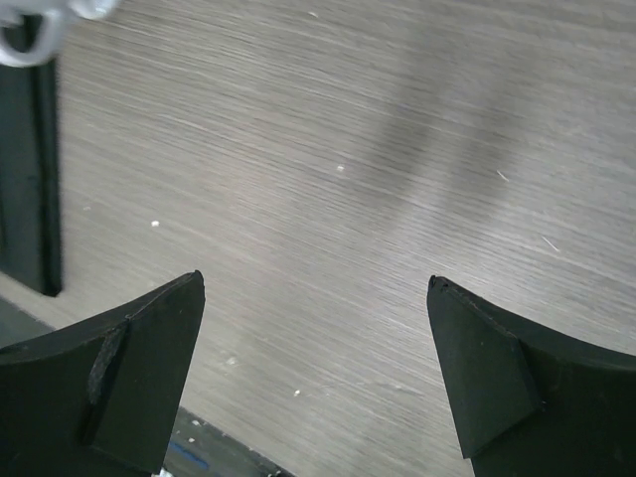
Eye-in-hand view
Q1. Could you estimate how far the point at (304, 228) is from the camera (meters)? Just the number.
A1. 0.274

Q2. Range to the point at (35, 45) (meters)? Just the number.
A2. 0.244

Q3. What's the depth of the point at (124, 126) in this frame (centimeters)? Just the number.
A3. 30.6

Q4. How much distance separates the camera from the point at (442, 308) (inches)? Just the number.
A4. 5.1

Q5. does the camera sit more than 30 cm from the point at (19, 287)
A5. Yes.

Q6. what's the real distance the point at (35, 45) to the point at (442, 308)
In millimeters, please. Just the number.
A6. 288

